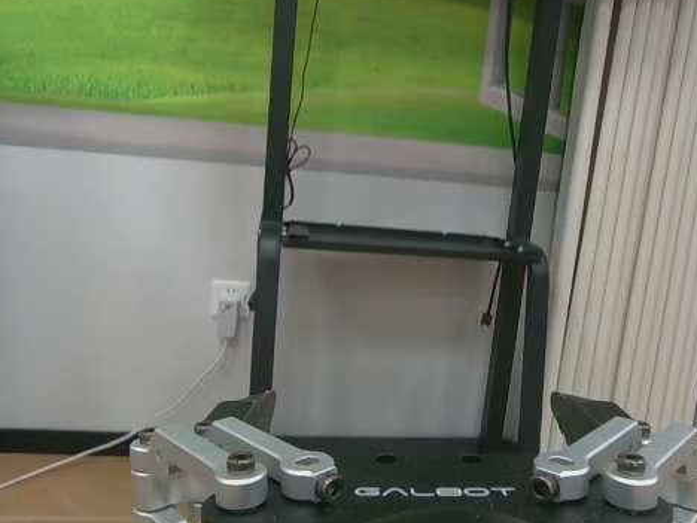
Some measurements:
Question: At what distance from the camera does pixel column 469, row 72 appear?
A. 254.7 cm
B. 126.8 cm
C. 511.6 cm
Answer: B

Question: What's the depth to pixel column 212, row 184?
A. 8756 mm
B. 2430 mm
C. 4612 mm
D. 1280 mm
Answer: D

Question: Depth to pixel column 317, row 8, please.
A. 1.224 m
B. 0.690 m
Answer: A

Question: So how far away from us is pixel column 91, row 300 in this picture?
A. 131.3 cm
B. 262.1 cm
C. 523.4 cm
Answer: A

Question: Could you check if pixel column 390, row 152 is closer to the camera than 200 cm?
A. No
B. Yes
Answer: B

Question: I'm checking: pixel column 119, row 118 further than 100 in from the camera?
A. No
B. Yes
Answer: A

